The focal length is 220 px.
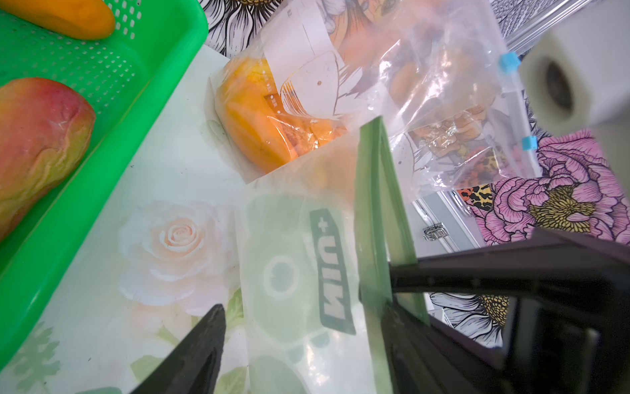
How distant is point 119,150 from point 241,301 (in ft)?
0.573

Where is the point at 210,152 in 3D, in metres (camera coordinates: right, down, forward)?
(-0.138, -0.056, 0.289)

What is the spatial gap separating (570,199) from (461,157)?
0.378m

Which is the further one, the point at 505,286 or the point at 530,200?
the point at 530,200

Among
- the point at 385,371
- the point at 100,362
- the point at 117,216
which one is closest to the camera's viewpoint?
the point at 385,371

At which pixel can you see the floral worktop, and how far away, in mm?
[167,219], 220 mm

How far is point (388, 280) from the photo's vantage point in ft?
0.336

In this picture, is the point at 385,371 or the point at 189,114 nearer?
the point at 385,371

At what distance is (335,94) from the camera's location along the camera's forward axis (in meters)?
0.231

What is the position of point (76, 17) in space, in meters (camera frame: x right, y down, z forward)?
(-0.228, -0.161, 0.200)

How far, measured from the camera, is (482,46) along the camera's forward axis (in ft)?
0.618

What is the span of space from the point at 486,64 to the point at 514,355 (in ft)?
0.641

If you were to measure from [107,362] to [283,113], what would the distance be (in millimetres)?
246

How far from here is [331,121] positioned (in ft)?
0.834

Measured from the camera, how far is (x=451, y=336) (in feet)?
0.343

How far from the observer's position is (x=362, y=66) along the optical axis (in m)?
0.225

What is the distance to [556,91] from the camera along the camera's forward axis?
83mm

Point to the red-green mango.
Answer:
[30, 142]

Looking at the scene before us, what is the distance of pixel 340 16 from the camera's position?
0.776 ft
